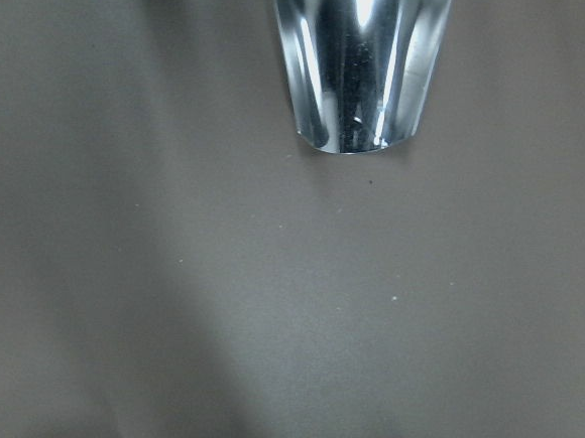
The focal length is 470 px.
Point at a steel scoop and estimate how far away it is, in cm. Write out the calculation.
Position in the image: (360, 60)
Edge pixels: (283, 62), (436, 62)
Size in the image = 436 - 283 = 153 px
Real size: about 8.6 cm
Depth = focal length * real size / size in the image = 470 * 8.6 / 153 = 26.4 cm
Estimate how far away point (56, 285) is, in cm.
29.4
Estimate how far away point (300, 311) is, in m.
0.309
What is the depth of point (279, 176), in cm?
29.4
